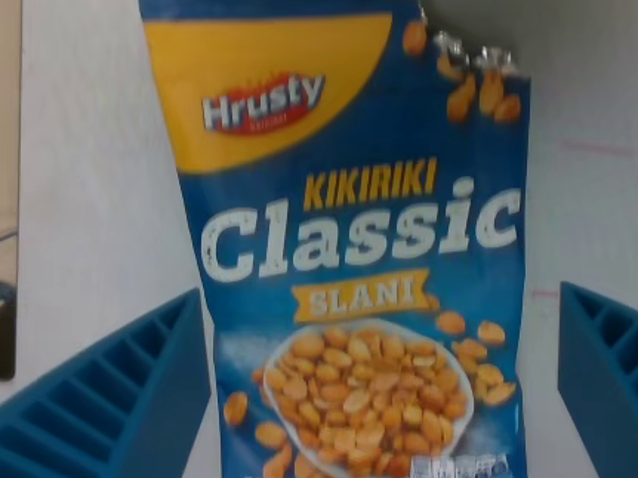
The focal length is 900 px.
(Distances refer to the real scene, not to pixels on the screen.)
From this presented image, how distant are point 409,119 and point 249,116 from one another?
0.058 meters

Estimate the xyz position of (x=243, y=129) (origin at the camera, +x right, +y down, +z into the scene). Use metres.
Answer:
(-0.027, -0.040, 0.331)

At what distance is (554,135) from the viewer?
362 mm

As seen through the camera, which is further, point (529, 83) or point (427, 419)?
point (427, 419)

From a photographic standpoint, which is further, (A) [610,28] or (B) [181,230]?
(B) [181,230]

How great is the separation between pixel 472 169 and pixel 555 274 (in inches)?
3.37

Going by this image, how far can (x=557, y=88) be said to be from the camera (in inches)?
13.98

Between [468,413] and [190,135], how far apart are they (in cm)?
15.9

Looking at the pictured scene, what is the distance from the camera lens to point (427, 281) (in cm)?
34.1

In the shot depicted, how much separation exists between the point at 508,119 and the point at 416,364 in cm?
10.6

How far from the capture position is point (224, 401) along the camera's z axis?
15.47 inches

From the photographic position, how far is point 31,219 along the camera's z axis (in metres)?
0.385

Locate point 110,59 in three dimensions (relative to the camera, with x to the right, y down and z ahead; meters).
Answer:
(-0.081, -0.070, 0.359)

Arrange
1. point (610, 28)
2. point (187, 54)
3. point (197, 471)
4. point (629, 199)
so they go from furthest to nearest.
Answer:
point (197, 471) → point (629, 199) → point (610, 28) → point (187, 54)

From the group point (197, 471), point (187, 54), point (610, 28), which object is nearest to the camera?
point (187, 54)

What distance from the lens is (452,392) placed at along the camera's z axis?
1.197 feet

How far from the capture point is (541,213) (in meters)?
0.374

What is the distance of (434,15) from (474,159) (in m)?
0.063

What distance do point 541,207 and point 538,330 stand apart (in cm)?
5.7

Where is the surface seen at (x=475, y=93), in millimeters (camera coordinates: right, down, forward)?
(55, -51, 316)

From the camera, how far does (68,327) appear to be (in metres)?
0.402

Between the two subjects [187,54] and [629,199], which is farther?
[629,199]

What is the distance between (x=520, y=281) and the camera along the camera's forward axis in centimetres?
33.7
